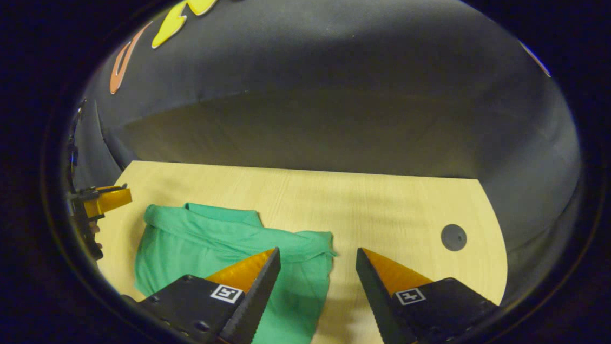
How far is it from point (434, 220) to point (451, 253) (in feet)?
0.235

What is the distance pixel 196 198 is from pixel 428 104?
0.412m

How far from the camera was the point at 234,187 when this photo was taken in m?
0.306

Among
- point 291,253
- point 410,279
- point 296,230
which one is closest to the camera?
point 410,279

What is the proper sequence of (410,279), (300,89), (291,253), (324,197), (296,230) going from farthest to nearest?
(324,197), (296,230), (291,253), (300,89), (410,279)

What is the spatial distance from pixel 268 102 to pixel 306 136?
0.252ft

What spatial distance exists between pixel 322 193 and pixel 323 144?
0.090m

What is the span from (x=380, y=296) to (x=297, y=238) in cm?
15.5

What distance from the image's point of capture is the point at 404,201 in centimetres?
24.8

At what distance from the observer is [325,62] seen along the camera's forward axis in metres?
0.138

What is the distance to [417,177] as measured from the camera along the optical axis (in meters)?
0.282

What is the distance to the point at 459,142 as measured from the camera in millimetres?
184

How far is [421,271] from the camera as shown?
0.155 meters

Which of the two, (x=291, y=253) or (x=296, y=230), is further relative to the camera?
(x=296, y=230)

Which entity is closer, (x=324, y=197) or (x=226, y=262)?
(x=226, y=262)

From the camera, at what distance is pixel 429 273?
149 millimetres

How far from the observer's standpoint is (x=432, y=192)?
0.831ft

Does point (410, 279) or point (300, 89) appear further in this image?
point (300, 89)

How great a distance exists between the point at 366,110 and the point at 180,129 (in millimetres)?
310

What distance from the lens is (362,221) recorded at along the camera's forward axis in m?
0.232

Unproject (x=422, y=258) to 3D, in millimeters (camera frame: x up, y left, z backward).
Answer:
(-135, -158, -169)

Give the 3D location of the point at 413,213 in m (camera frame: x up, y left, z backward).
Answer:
(-0.074, -0.170, -0.229)

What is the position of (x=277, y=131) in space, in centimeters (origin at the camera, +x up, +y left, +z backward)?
(6.5, 3.9, -23.6)
